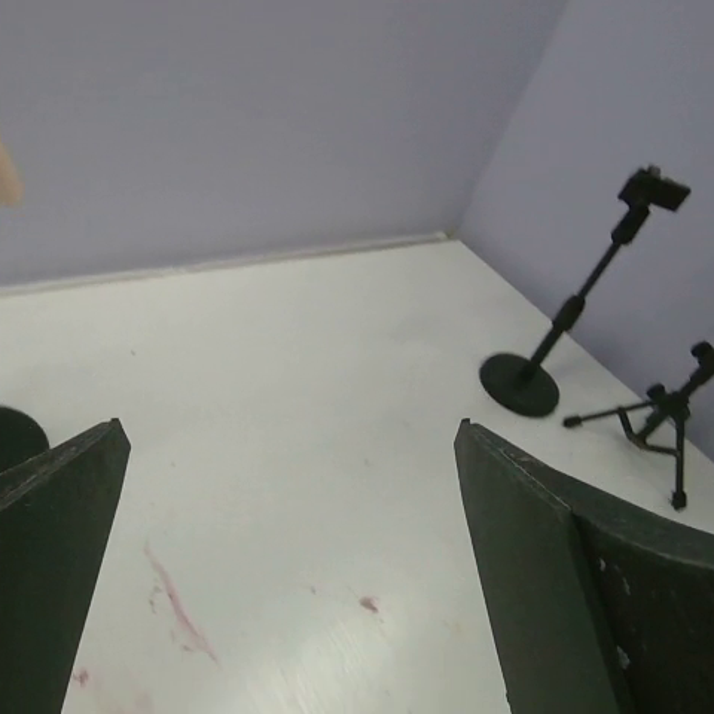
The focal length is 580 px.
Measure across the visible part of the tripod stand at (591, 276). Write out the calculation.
True span ≈ 30.9 cm
Edges: (505, 406), (660, 175)
Apparent span = sqrt((660 - 505)^2 + (406 - 175)^2) = 278 px
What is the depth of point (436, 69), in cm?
78.8
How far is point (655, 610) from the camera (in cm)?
6.3
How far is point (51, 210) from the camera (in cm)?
62.5
